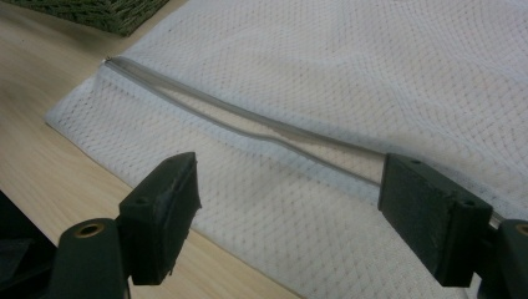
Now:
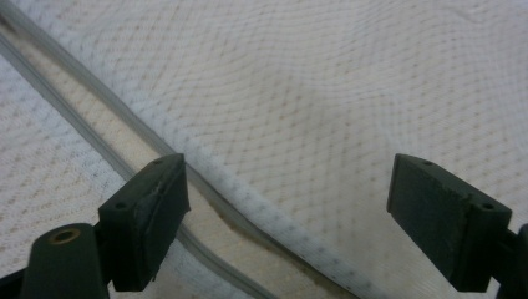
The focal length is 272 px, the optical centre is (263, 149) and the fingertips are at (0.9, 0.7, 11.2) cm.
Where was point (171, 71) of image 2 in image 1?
[235, 76]
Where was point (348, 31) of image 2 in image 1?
[328, 31]
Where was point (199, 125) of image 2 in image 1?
[258, 95]
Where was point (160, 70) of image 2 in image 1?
[229, 77]
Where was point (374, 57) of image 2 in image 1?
[347, 39]
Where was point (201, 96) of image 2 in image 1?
[254, 83]
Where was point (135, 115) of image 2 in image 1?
[222, 101]
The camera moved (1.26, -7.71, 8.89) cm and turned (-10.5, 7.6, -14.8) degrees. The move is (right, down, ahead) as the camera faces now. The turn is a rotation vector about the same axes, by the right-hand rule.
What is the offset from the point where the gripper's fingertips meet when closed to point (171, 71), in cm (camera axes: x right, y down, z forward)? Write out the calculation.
Match in image 1: (235, 76)
Lens distortion: small
Corrected for the turn = (235, 76) rotated by (10.5, -7.6, 14.8) degrees = (223, 7)
Parallax in y = 7 - 71 = -64 px
Pixels from centre = 7 - 149 = -142 px
Depth = (focal length · move down - pixels from centre · move ahead) / parallax = (272 · (-7.71) - (-142) · 8.89) / (-64) = (-2097.12 - (-1262.38)) / (-64) = -834.74 / (-64) = 13.0 cm
Right of the camera = (x - centre x) · depth / focal length = (171 - 263) · 13.0 / 272 = -4.4 cm
Down from the camera = (y - centre y) · depth / focal length = (71 - 149) · 13.0 / 272 = -3.7 cm
Offset = (right, down, depth) - fingertips = (-4.4, -3.7, 13.0) - (0.9, 0.7, 11.2) = (-5.3, -4.4, 1.8) cm
Between the fingers? no
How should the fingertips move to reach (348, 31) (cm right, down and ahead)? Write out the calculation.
Match in image 1: (328, 31)
Lens distortion: small
Corrected for the turn = (328, 31) rotated by (10.5, -7.6, 14.8) degrees = (332, -10)
Parallax in y = -10 - 31 = -41 px
Pixels from centre = -10 - 149 = -159 px
Depth = (focal length · move down - pixels from centre · move ahead) / parallax = (272 · (-7.71) - (-159) · 8.89) / (-41) = (-2097.12 - (-1413.51)) / (-41) = -683.61 / (-41) = 16.7 cm
Right of the camera = (x - centre x) · depth / focal length = (348 - 263) · 16.7 / 272 = 5.2 cm
Down from the camera = (y - centre y) · depth / focal length = (31 - 149) · 16.7 / 272 = -7.2 cm
Offset = (right, down, depth) - fingertips = (5.2, -7.2, 16.7) - (0.9, 0.7, 11.2) = (4.3, -7.9, 5.5) cm
Between the fingers? no
